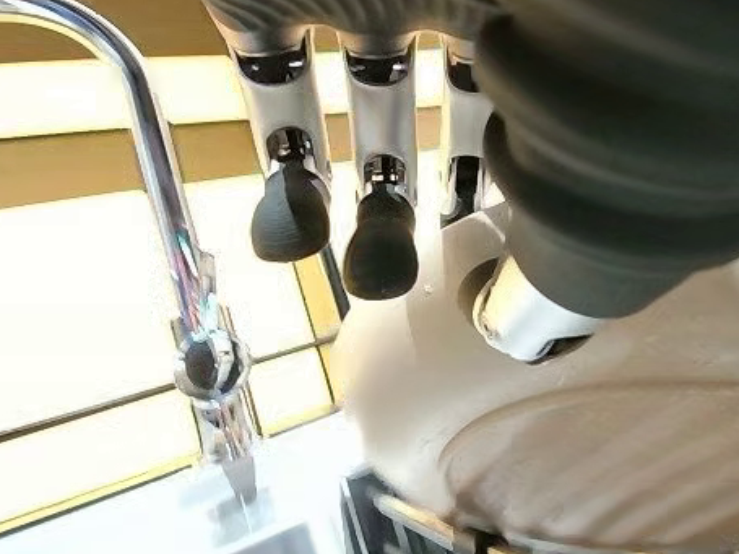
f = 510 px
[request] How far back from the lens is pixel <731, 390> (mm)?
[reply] 121 millimeters
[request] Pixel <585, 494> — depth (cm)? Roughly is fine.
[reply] 15 centimeters
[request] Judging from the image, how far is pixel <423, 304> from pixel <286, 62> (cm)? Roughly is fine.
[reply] 7 centimeters
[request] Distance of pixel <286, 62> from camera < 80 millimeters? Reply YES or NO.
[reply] NO
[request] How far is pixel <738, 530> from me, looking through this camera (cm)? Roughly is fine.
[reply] 16 centimeters
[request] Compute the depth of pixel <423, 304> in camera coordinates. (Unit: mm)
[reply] 144 millimeters
